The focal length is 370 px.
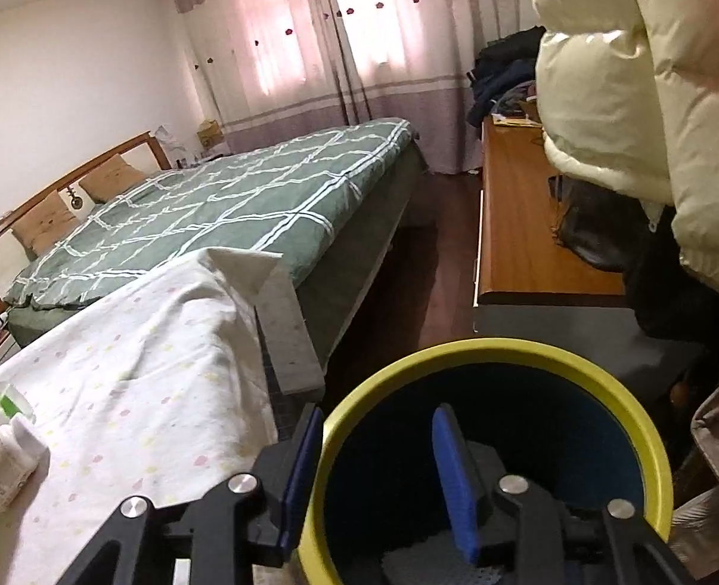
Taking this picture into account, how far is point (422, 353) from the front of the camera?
0.271 metres

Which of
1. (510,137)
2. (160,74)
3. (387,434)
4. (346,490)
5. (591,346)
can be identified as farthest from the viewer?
(160,74)

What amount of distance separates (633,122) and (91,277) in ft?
5.047

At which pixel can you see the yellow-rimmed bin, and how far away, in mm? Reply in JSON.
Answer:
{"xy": [475, 351], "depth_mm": 264}

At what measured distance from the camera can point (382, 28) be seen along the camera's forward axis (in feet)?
7.392

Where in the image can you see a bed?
(238, 196)

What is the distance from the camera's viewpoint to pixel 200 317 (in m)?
0.301

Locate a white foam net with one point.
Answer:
[440,580]

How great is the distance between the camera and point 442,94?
2350mm

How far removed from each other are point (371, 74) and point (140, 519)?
3.008 meters

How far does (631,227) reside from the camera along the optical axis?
43.5 centimetres

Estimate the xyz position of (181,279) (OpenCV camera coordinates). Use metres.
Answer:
(-0.181, -0.017, 0.342)

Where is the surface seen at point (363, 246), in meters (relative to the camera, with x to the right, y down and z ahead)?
(0.013, -0.156, 1.248)

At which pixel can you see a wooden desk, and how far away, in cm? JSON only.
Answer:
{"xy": [523, 231], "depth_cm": 65.3}

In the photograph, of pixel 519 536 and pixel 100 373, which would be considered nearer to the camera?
pixel 519 536

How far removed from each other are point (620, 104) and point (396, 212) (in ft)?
4.694

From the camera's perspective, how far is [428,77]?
2.346m

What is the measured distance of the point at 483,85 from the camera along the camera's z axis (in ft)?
6.308

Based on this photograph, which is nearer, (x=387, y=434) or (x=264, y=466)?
(x=264, y=466)

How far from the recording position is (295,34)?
2.433 m

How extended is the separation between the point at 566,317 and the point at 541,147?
90.9 cm
